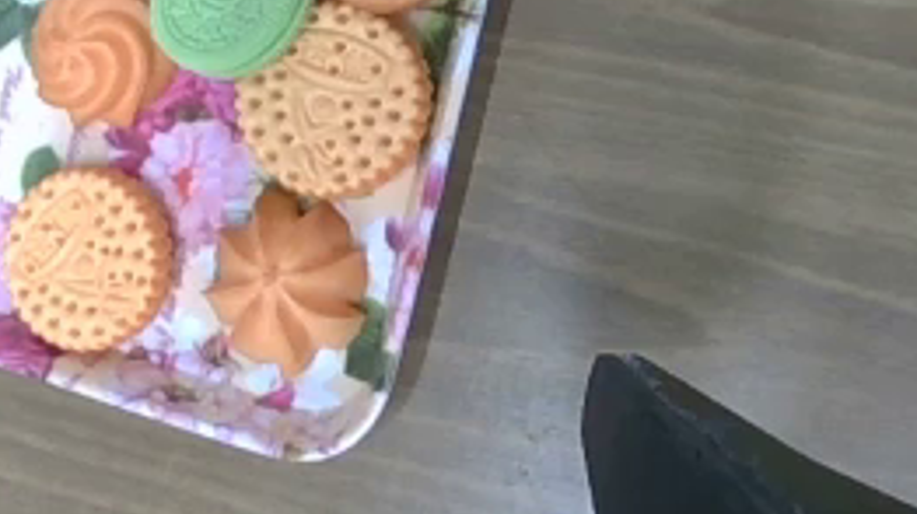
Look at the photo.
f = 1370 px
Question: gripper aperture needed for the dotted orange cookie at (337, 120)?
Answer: roughly 1.8 inches

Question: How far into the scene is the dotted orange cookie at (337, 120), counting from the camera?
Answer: roughly 12.8 inches

